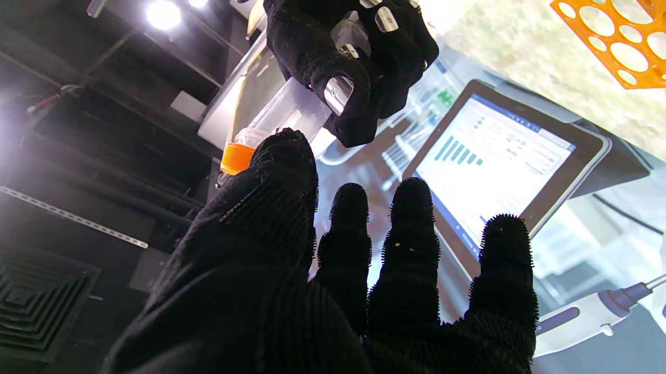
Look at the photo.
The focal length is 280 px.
From the viewpoint of this shot, is the surface at column 528, row 127 under 38 cm away?
=> No.
Compared with the surface at column 641, row 51, is the surface at column 22, row 187 farther from the camera?
=> Yes.
depth of the surface at column 579, row 133
[centimeters]
=> 60.2 cm.
Between the surface at column 502, row 185 and the surface at column 7, row 122, which is further from where the shot was taken?
=> The surface at column 7, row 122.
Range to the surface at column 612, row 178 in centimeters?
=> 52.4 cm.
Report the point-to-point distance between the surface at column 528, row 127 and the surface at column 579, row 133. [centimeters]
=> 10.2 cm.
